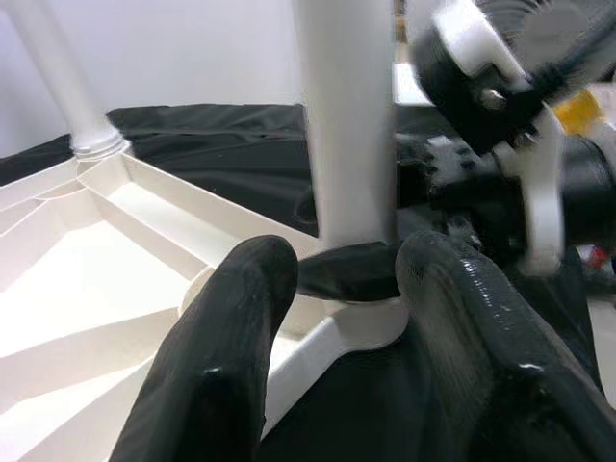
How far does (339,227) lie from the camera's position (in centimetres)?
16.0

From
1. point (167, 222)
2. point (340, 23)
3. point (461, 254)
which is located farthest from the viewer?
point (167, 222)

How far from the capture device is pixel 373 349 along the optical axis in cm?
18.7

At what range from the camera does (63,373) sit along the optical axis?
0.191 m

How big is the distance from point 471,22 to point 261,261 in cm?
8.7

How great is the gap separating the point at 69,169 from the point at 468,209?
36.4 centimetres

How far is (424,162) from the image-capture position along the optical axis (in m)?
0.165

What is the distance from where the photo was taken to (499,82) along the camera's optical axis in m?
0.112

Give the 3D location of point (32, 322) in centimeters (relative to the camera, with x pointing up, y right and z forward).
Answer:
(-5.3, -16.1, 22.6)

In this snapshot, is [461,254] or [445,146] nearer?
[461,254]

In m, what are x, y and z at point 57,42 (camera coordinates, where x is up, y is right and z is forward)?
(0.168, -0.227, 0.348)

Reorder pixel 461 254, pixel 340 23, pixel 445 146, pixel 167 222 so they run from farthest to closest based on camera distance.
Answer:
pixel 167 222
pixel 445 146
pixel 340 23
pixel 461 254

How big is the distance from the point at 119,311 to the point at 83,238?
0.370 feet

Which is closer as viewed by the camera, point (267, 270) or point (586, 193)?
point (267, 270)

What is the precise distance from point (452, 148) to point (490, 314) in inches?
4.54

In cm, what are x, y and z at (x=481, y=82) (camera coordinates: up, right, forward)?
(4.3, 4.9, 11.3)

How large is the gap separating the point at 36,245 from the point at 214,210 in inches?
5.46

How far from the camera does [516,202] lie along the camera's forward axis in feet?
0.471

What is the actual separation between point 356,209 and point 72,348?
153mm

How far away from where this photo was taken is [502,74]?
0.110 meters

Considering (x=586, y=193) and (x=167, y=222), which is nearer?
(x=586, y=193)

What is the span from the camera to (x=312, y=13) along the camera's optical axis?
122mm

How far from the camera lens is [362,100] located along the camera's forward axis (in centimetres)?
13.3
